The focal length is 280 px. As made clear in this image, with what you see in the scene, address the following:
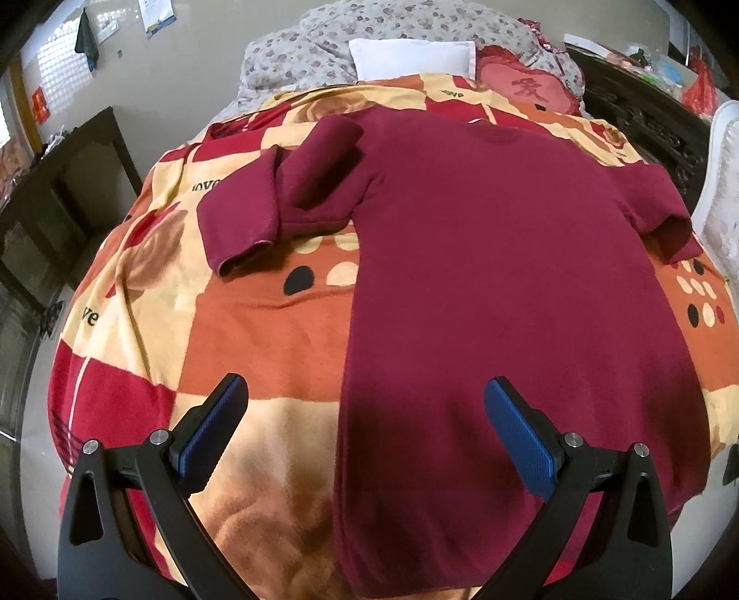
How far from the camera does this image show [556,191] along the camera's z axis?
26.1 centimetres

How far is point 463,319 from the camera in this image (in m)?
0.199

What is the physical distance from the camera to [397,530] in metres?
0.120

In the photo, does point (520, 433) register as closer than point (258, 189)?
Yes

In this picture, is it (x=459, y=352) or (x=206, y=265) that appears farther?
(x=206, y=265)

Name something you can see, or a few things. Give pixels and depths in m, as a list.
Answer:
- maroon shirt [499,277]: 0.218 m
- patchwork bedspread [259,333]: 0.207 m

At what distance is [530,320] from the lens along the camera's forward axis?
7.63 inches

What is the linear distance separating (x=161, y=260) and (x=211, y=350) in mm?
133

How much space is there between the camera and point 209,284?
0.764ft

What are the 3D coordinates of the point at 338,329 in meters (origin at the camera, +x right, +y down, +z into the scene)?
(-0.020, 0.019, 0.207)

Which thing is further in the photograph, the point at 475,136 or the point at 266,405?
the point at 475,136

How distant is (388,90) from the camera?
432 millimetres

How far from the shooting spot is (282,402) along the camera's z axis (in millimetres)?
176

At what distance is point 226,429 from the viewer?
85mm

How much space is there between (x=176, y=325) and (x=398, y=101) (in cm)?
50.1

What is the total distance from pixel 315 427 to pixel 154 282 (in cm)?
21.5

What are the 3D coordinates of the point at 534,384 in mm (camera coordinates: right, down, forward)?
(116, 56, 166)

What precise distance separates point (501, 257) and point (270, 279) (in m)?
0.203
